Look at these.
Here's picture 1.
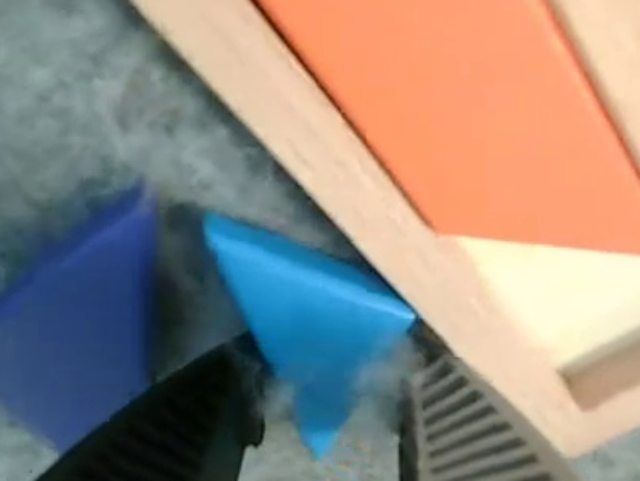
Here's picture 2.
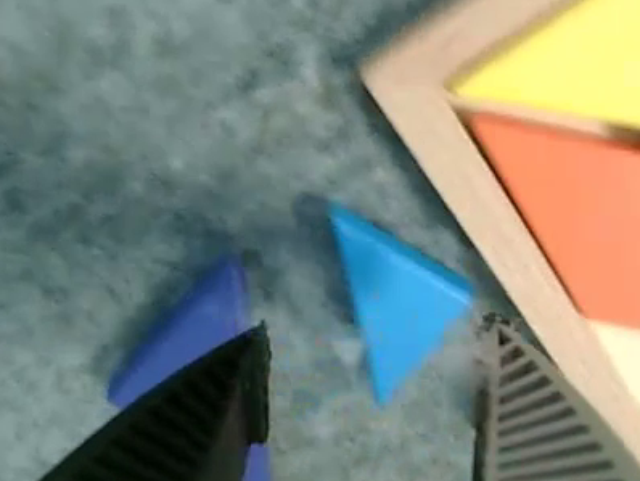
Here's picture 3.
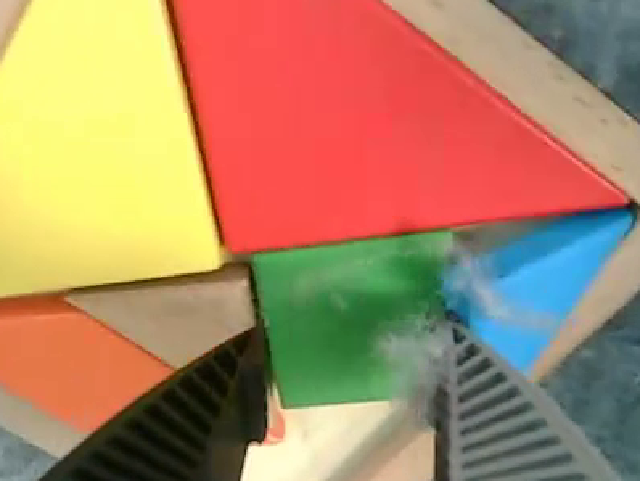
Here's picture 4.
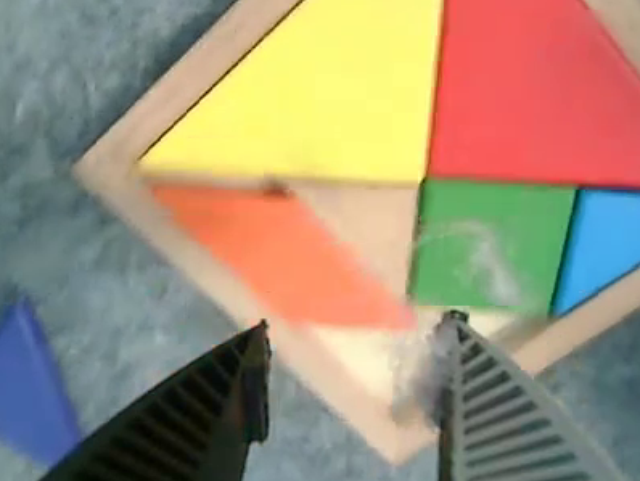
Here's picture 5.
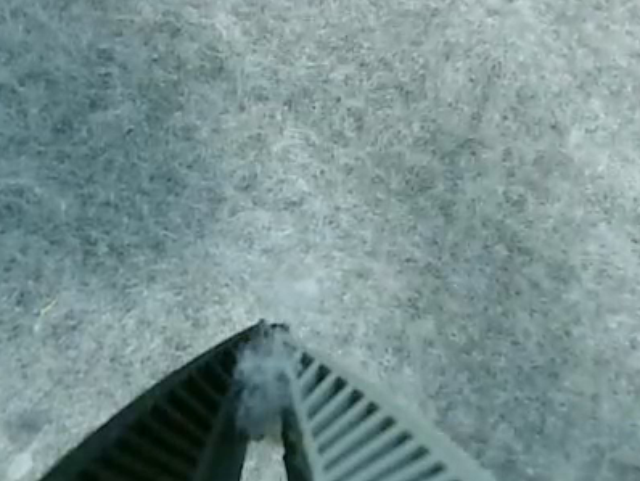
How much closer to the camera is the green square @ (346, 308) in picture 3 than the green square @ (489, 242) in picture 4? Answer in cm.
4.6 cm

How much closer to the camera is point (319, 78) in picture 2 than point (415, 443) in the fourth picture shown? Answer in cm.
7.2 cm

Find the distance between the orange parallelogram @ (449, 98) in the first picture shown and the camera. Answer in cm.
Approximately 9.0 cm

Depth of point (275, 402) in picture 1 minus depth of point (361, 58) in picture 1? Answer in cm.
Approximately 3.4 cm

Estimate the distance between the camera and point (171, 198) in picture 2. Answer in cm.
Approximately 14.8 cm

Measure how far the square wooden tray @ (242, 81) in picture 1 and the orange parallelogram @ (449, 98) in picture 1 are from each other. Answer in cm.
Approximately 2.5 cm

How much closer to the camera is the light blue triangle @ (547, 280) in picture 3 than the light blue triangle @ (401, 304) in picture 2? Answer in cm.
2.8 cm

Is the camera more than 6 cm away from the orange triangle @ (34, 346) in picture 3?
Yes

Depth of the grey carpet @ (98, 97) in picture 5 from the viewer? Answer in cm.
Approximately 16.2 cm

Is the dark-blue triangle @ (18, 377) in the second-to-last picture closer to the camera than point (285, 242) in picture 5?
No

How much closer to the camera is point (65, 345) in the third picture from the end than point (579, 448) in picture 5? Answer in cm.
4.3 cm

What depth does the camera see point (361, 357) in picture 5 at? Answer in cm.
Approximately 16.9 cm

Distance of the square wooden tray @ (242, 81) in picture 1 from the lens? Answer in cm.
Approximately 8.8 cm

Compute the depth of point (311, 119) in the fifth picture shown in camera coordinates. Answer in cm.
Approximately 17.5 cm

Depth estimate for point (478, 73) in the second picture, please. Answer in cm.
Approximately 12.8 cm

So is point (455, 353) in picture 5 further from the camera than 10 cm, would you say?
Yes

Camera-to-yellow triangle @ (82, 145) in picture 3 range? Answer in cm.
Approximately 12.0 cm

